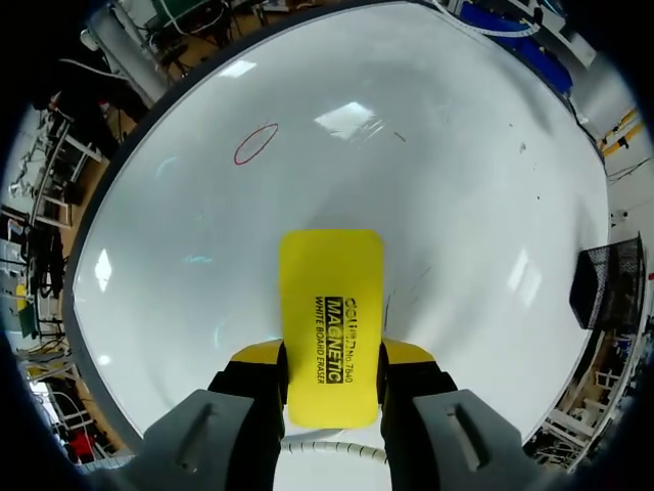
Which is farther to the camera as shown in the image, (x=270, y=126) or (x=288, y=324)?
(x=270, y=126)

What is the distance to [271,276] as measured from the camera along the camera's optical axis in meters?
0.128

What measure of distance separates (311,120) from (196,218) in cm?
11.4

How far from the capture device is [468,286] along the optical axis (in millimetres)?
121

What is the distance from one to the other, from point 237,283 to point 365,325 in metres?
0.086

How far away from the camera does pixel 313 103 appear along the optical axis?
0.146 meters

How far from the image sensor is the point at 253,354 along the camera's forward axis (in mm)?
80

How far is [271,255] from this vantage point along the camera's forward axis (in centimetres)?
13.0

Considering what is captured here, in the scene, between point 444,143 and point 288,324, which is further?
point 444,143

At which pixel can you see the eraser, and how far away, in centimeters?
(332,317), 8.8 centimeters

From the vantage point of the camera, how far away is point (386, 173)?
0.440ft

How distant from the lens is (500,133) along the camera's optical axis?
136 millimetres

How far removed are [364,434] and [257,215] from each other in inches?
6.70

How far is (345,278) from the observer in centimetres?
9.0

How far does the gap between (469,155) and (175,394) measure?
12.51 inches

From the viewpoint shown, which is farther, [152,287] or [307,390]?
[152,287]

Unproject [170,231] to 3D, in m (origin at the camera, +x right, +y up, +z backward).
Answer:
(-0.131, 0.015, -0.137)

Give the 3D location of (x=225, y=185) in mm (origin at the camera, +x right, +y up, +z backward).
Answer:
(-79, 47, -139)
